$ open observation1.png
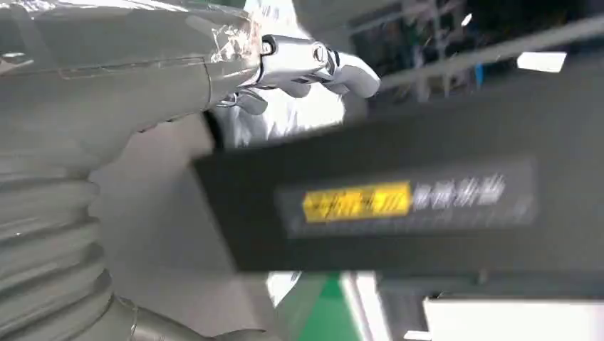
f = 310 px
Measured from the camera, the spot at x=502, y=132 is 0.236 m away.
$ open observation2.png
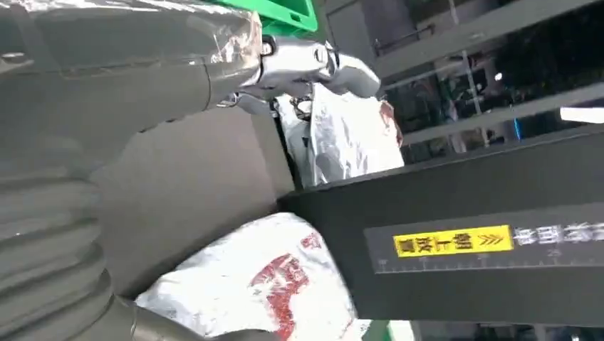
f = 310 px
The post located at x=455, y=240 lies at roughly 0.288 m from the camera.
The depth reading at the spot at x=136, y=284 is 0.214 m.
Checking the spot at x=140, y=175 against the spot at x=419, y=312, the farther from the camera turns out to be the spot at x=419, y=312.
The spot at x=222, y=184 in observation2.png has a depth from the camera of 0.304 m.
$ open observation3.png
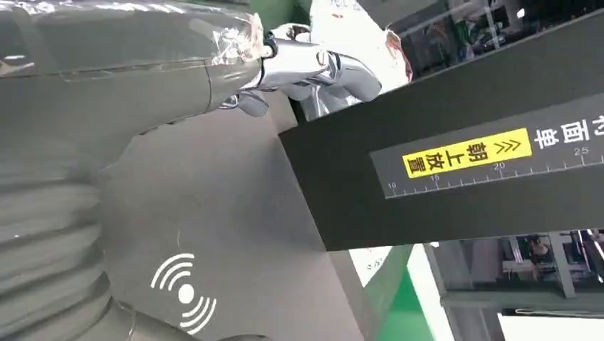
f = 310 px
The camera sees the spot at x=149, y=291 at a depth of 0.209 m.
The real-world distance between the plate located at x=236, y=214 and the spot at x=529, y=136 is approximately 0.253 m.
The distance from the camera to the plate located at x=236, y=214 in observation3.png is 0.286 m.
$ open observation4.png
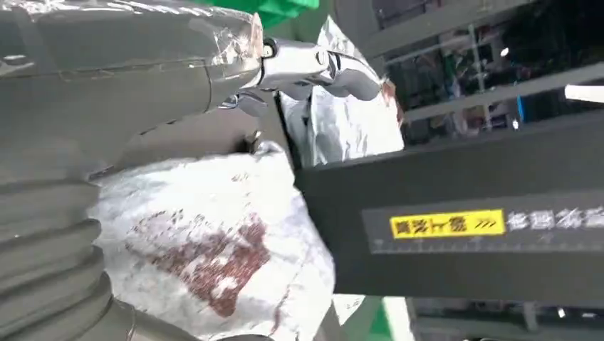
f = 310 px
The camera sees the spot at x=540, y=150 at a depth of 0.246 m.
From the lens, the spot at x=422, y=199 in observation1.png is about 0.278 m away.
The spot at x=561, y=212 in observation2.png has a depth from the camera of 0.245 m.
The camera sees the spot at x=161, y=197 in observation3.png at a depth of 0.229 m.
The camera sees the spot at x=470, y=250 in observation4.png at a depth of 0.292 m.
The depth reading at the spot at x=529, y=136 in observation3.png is 0.241 m.
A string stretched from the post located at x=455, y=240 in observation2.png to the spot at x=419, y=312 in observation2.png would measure 0.090 m.
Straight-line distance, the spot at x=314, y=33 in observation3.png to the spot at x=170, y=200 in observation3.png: 0.328 m.
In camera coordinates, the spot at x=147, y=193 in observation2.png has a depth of 0.233 m.
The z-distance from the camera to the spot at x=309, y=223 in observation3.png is 0.379 m.
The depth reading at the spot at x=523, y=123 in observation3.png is 0.241 m.
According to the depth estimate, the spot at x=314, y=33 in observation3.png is 0.444 m from the camera.
